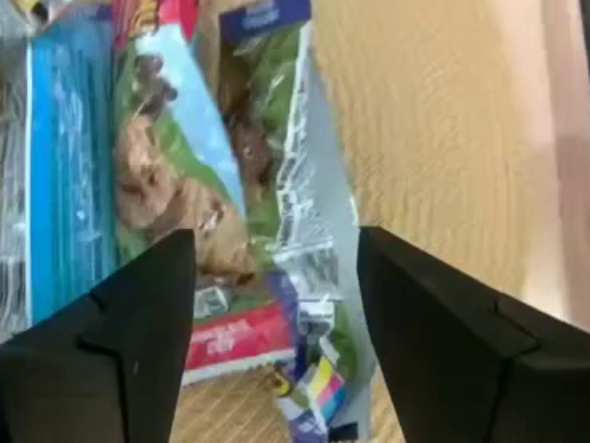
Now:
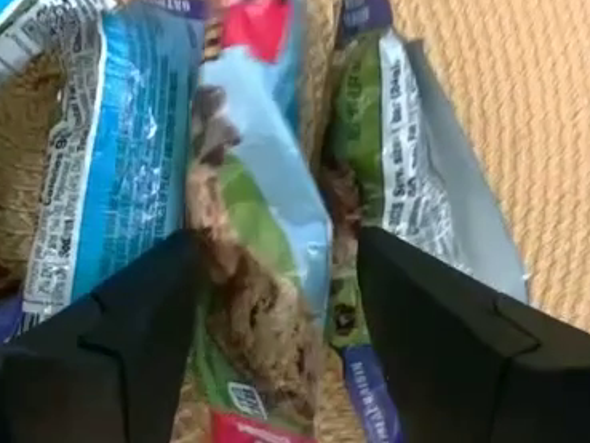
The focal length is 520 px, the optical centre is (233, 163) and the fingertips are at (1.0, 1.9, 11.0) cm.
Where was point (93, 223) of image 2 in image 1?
[40, 188]
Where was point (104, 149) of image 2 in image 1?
[41, 130]
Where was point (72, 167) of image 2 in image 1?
[17, 147]
